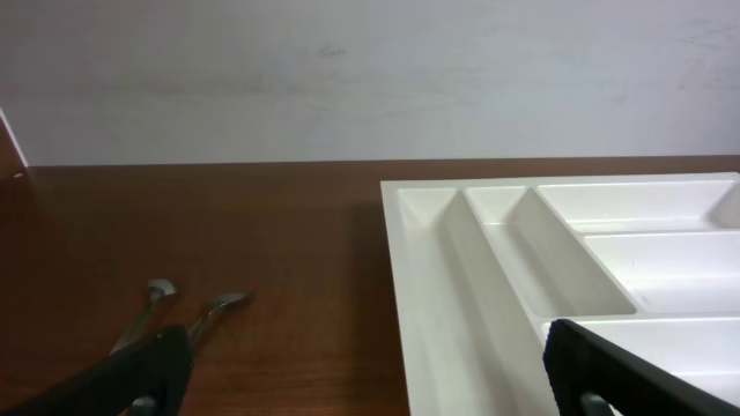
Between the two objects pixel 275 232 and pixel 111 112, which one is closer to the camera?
pixel 275 232

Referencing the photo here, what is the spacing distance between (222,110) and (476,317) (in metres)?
0.476

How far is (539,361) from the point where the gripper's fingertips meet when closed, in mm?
195

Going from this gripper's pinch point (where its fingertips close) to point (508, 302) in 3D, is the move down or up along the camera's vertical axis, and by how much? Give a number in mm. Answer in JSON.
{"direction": "down", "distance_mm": 38}

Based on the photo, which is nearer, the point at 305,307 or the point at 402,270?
the point at 402,270

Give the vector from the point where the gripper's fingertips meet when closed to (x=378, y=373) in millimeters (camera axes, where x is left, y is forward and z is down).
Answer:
(-7, 184, 89)

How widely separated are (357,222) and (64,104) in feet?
1.626

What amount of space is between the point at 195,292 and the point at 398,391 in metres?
0.211

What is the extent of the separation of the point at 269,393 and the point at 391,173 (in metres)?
0.377

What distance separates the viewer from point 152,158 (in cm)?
60.7

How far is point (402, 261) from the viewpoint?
0.317 m

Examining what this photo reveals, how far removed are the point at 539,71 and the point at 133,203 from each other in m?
0.610

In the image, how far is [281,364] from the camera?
0.286 metres

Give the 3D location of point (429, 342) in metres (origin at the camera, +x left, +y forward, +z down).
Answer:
(-0.048, 0.306, 0.109)

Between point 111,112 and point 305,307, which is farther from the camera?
point 111,112

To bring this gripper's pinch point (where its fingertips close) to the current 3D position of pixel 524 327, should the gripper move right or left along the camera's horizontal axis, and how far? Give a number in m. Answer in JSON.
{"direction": "right", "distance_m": 0.109}

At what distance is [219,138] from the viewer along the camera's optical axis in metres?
0.595

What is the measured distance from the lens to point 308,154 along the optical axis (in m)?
0.613

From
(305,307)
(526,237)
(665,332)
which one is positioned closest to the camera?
(665,332)

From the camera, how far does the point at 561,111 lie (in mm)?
590

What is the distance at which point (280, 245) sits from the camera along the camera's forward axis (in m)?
0.418

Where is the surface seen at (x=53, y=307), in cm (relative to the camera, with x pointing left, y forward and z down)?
(28.9, 33.8, 9.0)

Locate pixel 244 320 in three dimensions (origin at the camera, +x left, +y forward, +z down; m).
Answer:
(0.110, 0.324, 0.097)

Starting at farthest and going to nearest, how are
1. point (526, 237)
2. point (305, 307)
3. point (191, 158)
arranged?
point (191, 158) → point (526, 237) → point (305, 307)

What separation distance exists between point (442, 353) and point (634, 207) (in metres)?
0.323

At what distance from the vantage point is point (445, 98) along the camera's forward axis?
0.578m

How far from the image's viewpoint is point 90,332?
1.027 ft
